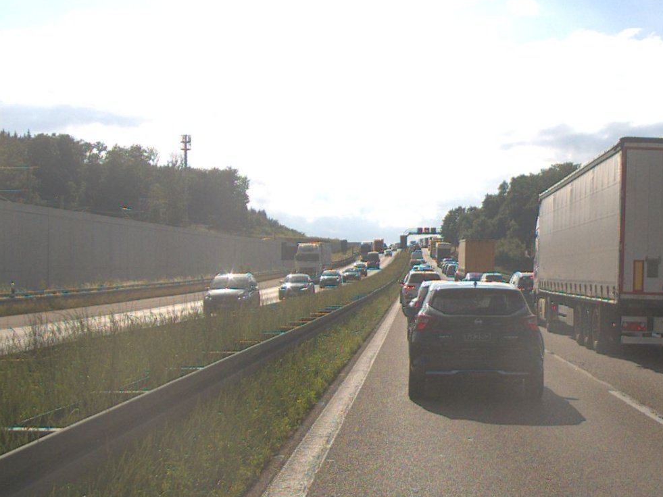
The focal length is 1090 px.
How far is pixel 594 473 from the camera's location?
8428mm

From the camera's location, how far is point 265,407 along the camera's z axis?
10470 millimetres

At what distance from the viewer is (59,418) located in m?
7.04

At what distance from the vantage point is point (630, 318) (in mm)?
19925

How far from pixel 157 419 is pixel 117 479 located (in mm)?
1657

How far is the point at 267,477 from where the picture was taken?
8.51 meters

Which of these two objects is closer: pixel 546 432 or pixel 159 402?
pixel 159 402

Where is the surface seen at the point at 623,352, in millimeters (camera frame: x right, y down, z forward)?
(6088, 2084, 22338)

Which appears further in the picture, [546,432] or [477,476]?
[546,432]

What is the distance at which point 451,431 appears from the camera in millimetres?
10824

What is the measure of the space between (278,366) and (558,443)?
161 inches

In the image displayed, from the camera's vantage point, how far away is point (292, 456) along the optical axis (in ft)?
30.7

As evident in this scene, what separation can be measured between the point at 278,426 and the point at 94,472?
468 cm

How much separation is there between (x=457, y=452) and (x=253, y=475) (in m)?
2.19

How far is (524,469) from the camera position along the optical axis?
8603 millimetres

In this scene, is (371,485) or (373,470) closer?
(371,485)

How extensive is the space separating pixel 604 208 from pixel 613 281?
1.84m

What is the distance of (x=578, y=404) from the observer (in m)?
13.2

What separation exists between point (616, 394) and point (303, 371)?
13.9 feet

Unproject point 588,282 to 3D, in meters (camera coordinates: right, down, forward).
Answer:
(5.65, 0.72, 23.64)

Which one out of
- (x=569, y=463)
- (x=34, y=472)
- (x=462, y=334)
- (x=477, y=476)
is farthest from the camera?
(x=462, y=334)

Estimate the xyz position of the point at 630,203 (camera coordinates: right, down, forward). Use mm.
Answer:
(5573, -808, 20017)

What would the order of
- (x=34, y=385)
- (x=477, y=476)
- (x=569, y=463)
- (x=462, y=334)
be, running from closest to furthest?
(x=34, y=385), (x=477, y=476), (x=569, y=463), (x=462, y=334)
